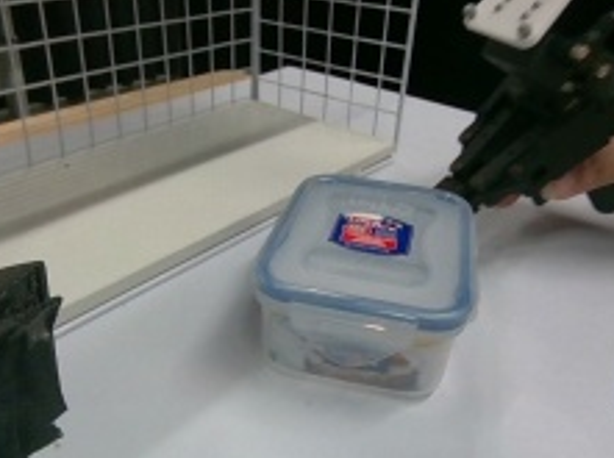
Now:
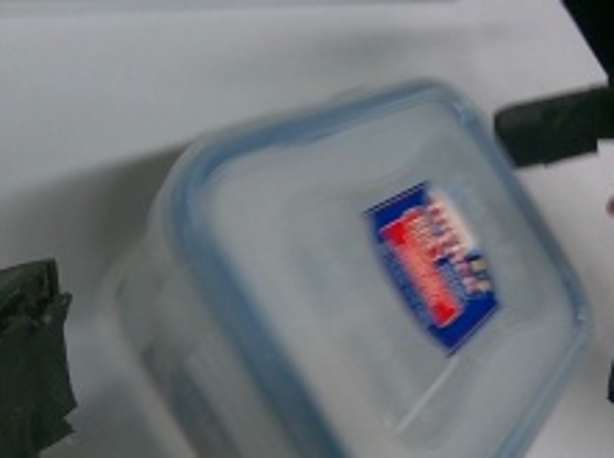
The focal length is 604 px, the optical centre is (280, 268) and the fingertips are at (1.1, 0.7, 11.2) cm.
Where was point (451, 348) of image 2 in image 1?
[405, 252]
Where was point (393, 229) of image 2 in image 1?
[344, 236]
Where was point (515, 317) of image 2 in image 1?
[424, 224]
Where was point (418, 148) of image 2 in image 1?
[326, 205]
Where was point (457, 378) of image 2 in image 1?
[417, 259]
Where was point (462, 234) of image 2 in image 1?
[372, 217]
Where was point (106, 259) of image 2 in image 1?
[255, 346]
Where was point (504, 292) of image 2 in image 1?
[410, 221]
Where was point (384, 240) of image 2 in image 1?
[344, 242]
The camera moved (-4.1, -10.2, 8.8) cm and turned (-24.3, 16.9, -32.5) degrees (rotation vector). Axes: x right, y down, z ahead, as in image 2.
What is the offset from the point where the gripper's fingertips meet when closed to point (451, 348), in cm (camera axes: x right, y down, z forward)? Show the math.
Same point in image 1: (405, 252)
Lens distortion: small
Corrected for the turn = (405, 252) rotated by (24.3, -16.9, 32.5) degrees = (299, 19)
Disparity in y = 19 - 348 = -329 px
Pixels from centre = 19 - 268 = -249 px
Depth = (focal length * move down - pixels from centre * move ahead) / disparity = (604 * (-10.2) - (-249) * 8.8) / (-329) = (-6160.8 - (-2191.2)) / (-329) = -3969.6 / (-329) = 12.1 cm
Right of the camera = (x - centre x) * depth / focal length = (451 - 280) * 12.1 / 604 = 3.4 cm
Down from the camera = (y - centre y) * depth / focal length = (348 - 268) * 12.1 / 604 = 1.6 cm
From the fingertips = (right, down, depth) - fingertips = (3.4, 1.6, 12.1) - (1.1, 0.7, 11.2) = (2.3, 0.9, 0.9) cm
Between the fingers? maybe
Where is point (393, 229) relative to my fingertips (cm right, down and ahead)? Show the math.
Same point in image 1: (344, 236)
Lens distortion: small
Corrected for the turn = (344, 236) rotated by (24.3, -16.9, 32.5) degrees = (255, -39)
Disparity in y = -39 - 229 = -268 px
Pixels from centre = -39 - 268 = -307 px
Depth = (focal length * move down - pixels from centre * move ahead) / disparity = (604 * (-10.2) - (-307) * 8.8) / (-268) = (-6160.8 - (-2701.6)) / (-268) = -3459.2 / (-268) = 12.9 cm
Right of the camera = (x - centre x) * depth / focal length = (393 - 280) * 12.9 / 604 = 2.4 cm
Down from the camera = (y - centre y) * depth / focal length = (229 - 268) * 12.9 / 604 = -0.8 cm
From the fingertips = (right, down, depth) - fingertips = (2.4, -0.8, 12.9) - (1.1, 0.7, 11.2) = (1.3, -1.5, 1.7) cm
Between the fingers? no
